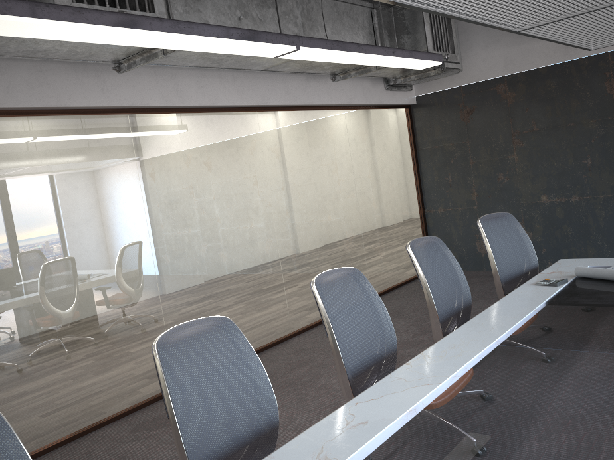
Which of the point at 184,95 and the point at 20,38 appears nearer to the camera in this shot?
the point at 20,38

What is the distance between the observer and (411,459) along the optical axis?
6.08 feet

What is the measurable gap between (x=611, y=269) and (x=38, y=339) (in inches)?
152

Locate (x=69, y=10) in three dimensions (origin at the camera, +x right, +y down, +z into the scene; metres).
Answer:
(-1.02, -0.94, 2.50)

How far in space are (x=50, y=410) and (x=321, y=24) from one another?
12.5 ft

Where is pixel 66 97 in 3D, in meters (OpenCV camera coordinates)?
(-1.78, -0.98, 4.32)

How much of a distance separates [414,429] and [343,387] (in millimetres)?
807

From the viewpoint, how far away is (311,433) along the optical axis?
83.7 inches

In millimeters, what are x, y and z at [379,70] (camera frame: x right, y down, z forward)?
(785, -1738, 6422)

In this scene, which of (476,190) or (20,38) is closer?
(20,38)

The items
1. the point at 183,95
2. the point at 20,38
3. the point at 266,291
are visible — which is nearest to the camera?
the point at 20,38

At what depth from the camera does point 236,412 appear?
2.26 m

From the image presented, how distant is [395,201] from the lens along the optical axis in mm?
8026

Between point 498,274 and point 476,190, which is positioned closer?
point 498,274

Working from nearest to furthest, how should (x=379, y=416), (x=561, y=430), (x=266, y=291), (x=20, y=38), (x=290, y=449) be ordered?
(x=561, y=430) → (x=290, y=449) → (x=379, y=416) → (x=20, y=38) → (x=266, y=291)

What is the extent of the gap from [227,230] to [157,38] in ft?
9.50

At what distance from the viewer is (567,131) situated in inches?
283

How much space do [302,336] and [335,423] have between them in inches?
160

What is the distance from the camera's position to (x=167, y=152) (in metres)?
5.15

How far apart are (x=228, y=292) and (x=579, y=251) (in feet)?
14.7

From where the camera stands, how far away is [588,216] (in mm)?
7206

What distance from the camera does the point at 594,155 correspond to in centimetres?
705

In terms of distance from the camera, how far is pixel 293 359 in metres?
5.49
